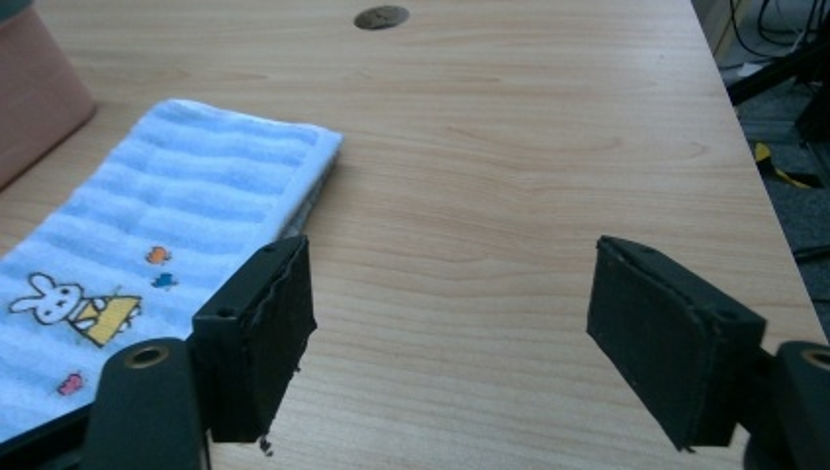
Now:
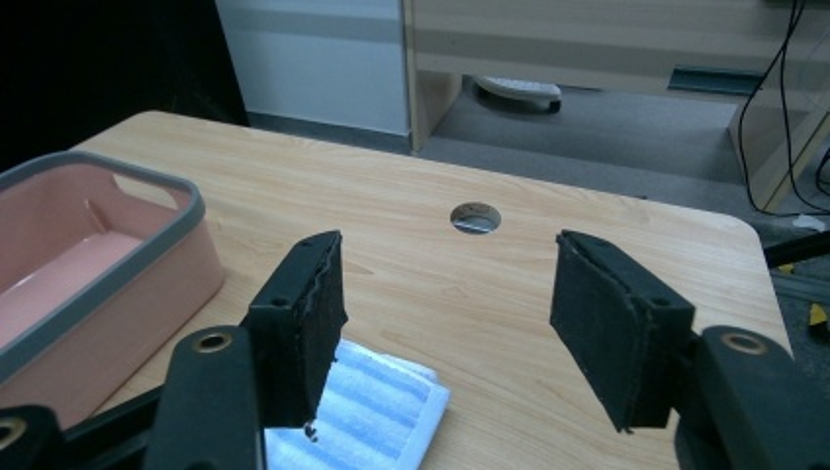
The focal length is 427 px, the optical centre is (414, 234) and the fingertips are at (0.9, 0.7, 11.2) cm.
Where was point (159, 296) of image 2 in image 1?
out of view
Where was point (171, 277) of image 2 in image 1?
[5, 78]
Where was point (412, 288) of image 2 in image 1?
[311, 81]
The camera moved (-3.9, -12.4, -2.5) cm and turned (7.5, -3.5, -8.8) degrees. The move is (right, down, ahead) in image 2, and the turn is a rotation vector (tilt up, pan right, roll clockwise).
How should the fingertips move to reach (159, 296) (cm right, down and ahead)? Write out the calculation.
In image 1: out of view, so can't triangulate
Depth by eye ≈ 30.0 cm
Right of the camera ≈ -18.1 cm
Down from the camera ≈ 4.4 cm
From the fingertips = (right, down, depth) - fingertips = (-18.1, 4.4, 30.0) - (0.9, 0.7, 11.2) = (-19.0, 3.7, 18.8) cm
Between the fingers? no
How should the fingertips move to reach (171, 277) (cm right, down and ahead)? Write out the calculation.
In image 1: (5, 78)
Lens distortion: small
With the camera's turn undone = (5, 78) rotated by (-7.5, 3.5, 8.8) degrees = (90, 92)
Disparity in y = 92 - 277 = -185 px
Pixels from centre = 92 - 234 = -142 px
Depth = (focal length * move down - pixels from centre * move ahead) / disparity = (427 * (-12.4) - (-142) * (-2.5)) / (-185) = (-5294.8 - 355) / (-185) = -5649.8 / (-185) = 30.5 cm
Right of the camera = (x - centre x) * depth / focal length = (171 - 414) * 30.5 / 427 = -17.4 cm
Down from the camera = (y - centre y) * depth / focal length = (277 - 234) * 30.5 / 427 = 3.1 cm
From the fingertips = (right, down, depth) - fingertips = (-17.4, 3.1, 30.5) - (0.9, 0.7, 11.2) = (-18.3, 2.4, 19.3) cm
Between the fingers? no
